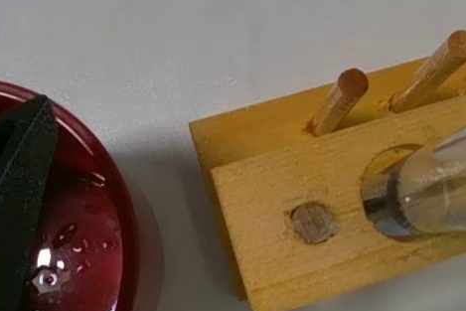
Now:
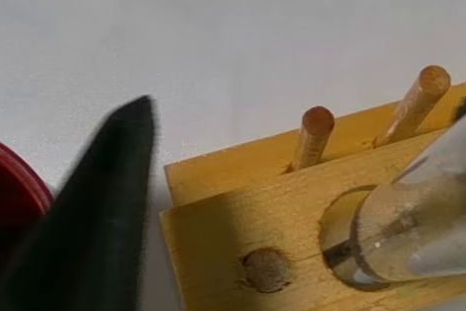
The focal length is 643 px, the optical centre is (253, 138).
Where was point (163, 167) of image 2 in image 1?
[187, 124]
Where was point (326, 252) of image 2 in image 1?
[366, 207]
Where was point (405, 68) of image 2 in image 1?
[416, 30]
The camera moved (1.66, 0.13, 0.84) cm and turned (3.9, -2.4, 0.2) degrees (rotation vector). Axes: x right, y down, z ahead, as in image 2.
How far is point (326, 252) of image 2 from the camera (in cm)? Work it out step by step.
Same point in image 1: (366, 207)
Lens distortion: small
Without the rotation = (366, 207) rotated by (-3.9, 2.4, -0.2) degrees = (396, 252)
Parallax in x = 396 - 326 = 70 px
Pixels from centre = 396 - 253 = 143 px
Depth = (focal length × move right - pixels from centre × move ahead) / parallax = (643 × 1.66 - 143 × 0.84) / 70 = (1067.38 - 120.12) / 70 = 947.26 / 70 = 13.5 cm
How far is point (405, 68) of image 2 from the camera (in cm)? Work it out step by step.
Same point in image 1: (416, 30)
Lens distortion: small
Without the rotation = (416, 30) rotated by (-3.9, 2.4, -0.2) degrees = (443, 73)
Parallax in x = 443 - 405 = 38 px
Pixels from centre = 443 - 253 = 190 px
Depth = (focal length × move right - pixels from centre × move ahead) / parallax = (643 × 1.66 - 190 × 0.84) / 38 = (1067.38 - 159.6) / 38 = 907.78 / 38 = 23.9 cm
